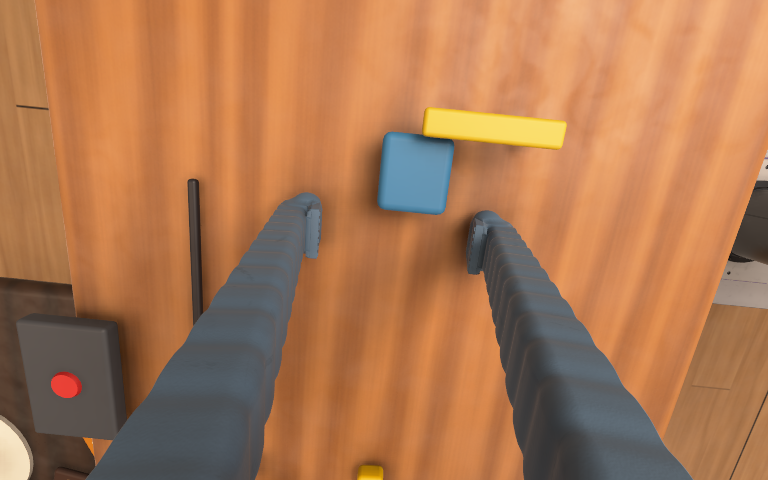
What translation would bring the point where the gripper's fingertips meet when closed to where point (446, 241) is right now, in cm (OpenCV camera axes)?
(4.5, 0.9, 1.4)

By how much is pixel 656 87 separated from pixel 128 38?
407 millimetres

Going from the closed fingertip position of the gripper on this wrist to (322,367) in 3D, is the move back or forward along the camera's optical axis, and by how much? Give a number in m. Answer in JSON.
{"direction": "forward", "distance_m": 0.050}

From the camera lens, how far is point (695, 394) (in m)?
1.264

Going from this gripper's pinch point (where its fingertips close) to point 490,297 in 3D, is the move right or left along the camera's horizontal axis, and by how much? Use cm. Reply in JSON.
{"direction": "right", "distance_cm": 5.1}

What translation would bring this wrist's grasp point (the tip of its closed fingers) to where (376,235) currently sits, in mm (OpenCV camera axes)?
(-15, 3, 15)

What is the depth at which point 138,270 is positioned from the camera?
1.088 ft

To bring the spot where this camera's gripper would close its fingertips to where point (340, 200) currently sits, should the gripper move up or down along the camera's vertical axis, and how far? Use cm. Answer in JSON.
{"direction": "up", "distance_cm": 2.6}

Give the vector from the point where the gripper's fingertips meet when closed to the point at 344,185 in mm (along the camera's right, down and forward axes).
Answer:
(-42, -38, 4)

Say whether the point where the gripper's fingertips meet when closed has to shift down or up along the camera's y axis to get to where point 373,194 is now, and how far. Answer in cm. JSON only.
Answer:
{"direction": "up", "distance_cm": 3.1}

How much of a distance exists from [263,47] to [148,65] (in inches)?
3.64

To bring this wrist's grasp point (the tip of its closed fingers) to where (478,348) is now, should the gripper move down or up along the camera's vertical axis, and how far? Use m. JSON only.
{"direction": "down", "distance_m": 0.109}

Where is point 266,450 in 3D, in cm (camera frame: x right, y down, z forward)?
(-12.2, 21.8, 38.0)

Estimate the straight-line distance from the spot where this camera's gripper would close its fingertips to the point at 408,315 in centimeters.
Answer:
8.4

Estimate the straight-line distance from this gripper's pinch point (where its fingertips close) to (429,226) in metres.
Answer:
0.032

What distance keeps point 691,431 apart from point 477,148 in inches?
63.65

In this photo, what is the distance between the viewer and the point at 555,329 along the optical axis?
0.120 m

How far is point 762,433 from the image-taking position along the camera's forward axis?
1.297 meters

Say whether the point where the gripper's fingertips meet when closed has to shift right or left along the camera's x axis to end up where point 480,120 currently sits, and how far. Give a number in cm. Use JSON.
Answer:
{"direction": "right", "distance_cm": 5.1}

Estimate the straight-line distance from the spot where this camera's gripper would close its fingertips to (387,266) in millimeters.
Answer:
38
